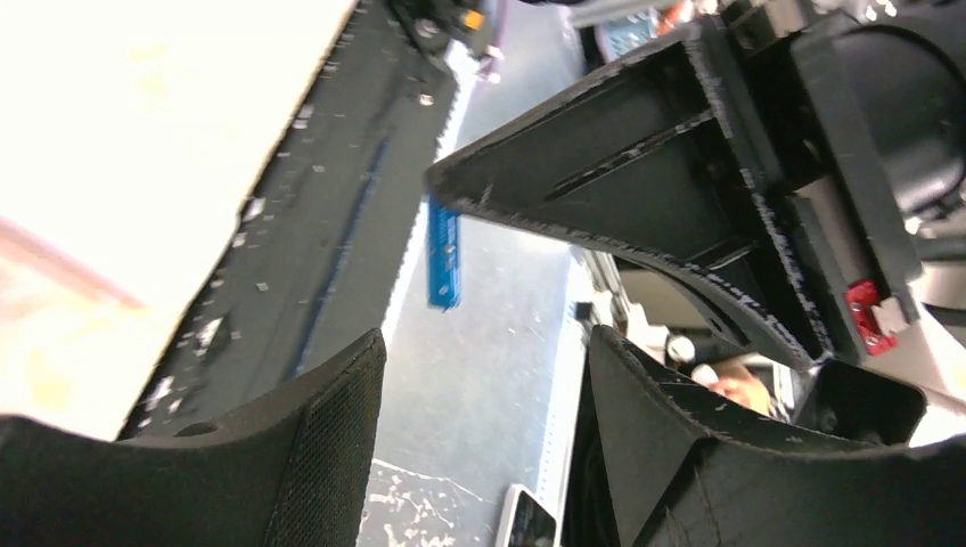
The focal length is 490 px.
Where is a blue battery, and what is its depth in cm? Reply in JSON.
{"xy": [444, 219], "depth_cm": 15.1}
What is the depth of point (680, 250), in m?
0.141
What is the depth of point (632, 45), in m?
0.766
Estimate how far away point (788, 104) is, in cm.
12.5
